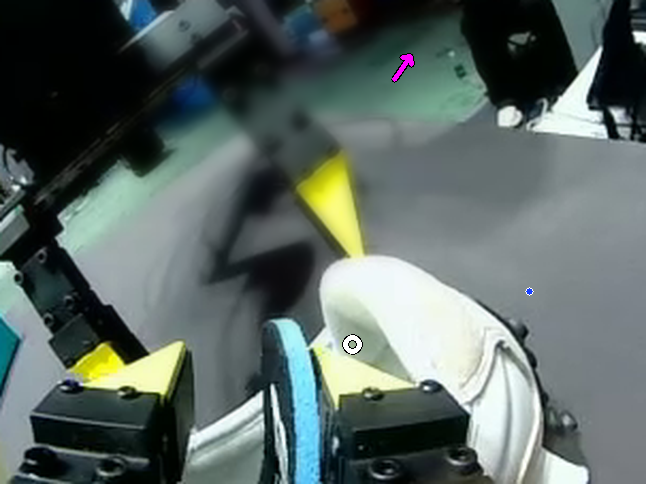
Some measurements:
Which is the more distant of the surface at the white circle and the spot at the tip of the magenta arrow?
the spot at the tip of the magenta arrow
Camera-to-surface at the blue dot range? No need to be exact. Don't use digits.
two hundred twenty-two millimetres
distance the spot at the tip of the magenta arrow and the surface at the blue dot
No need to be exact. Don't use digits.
three thousand four hundred sixty-three millimetres
